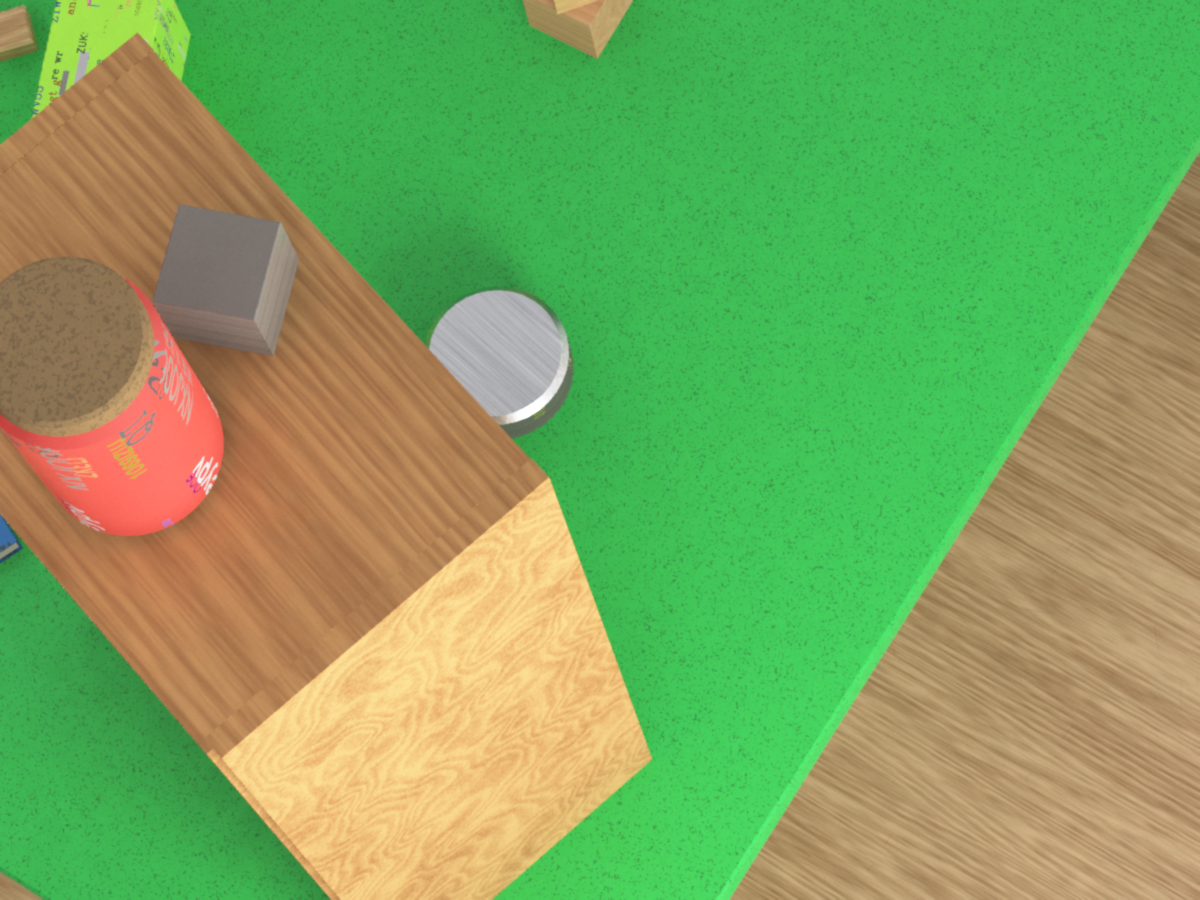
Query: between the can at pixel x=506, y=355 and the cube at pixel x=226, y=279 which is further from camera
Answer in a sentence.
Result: I'd go with the can.
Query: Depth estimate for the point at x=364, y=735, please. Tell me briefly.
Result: Somewhere near 1.68 metres.
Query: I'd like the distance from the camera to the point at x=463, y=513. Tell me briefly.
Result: 1.59 metres, roughly.
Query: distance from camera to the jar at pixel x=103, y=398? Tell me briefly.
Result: 1.47 metres.
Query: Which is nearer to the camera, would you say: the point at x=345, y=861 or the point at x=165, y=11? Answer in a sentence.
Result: The nearer one is the point at x=345, y=861.
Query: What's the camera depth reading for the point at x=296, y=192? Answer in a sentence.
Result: I'd estimate 2.22 metres.
